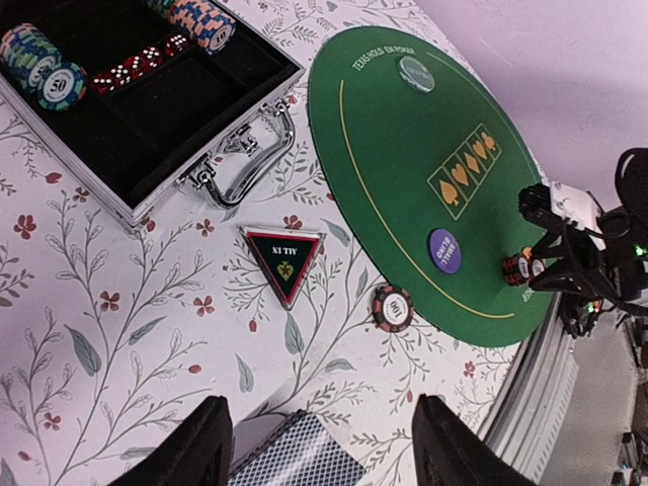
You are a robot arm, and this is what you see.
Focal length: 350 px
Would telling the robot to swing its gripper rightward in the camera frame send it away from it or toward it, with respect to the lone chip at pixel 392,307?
toward it

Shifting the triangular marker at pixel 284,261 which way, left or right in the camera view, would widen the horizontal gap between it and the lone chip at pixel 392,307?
left

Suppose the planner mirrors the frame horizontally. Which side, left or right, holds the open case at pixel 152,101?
right

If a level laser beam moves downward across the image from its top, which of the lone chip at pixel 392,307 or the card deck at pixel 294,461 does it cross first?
the lone chip

